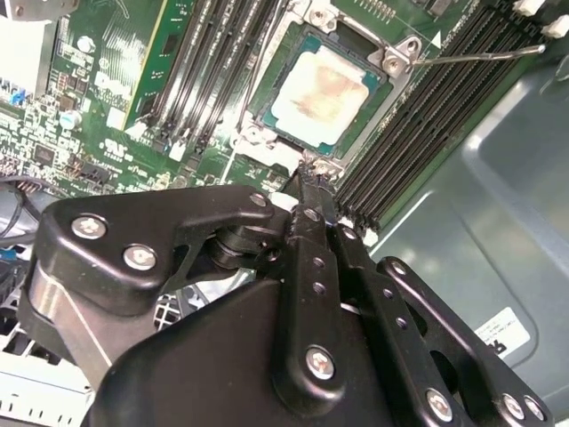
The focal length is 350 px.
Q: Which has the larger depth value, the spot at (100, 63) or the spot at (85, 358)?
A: spot at (100, 63)
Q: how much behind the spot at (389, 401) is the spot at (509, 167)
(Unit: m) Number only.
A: 0.111
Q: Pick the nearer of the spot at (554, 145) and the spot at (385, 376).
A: spot at (385, 376)
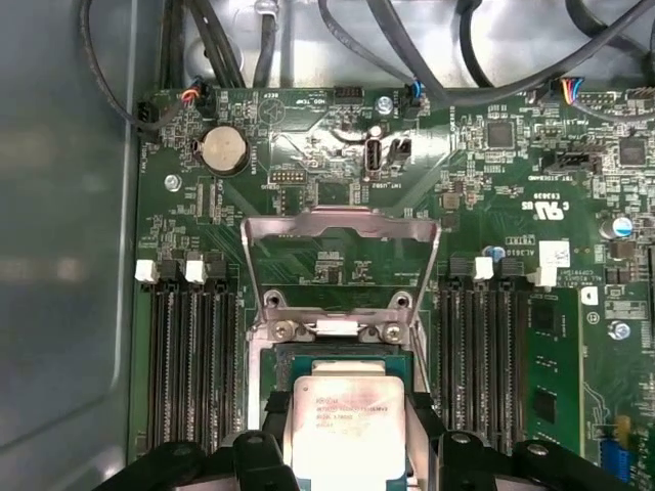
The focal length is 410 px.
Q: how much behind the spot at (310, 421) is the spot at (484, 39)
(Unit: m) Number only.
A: 0.043
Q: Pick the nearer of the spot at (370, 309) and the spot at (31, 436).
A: spot at (31, 436)
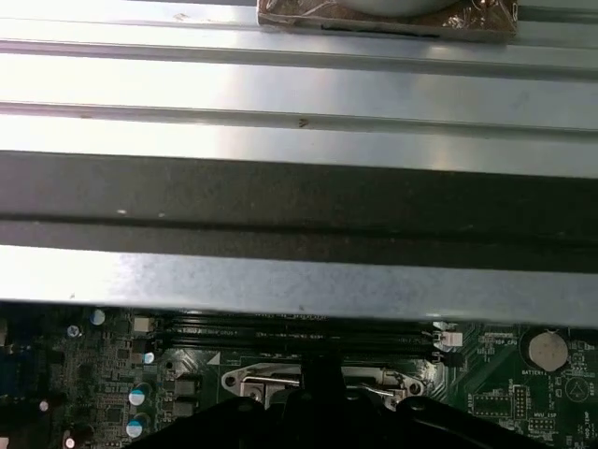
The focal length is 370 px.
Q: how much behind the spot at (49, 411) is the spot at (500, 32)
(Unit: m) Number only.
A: 0.044
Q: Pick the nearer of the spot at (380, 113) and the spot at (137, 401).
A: spot at (137, 401)
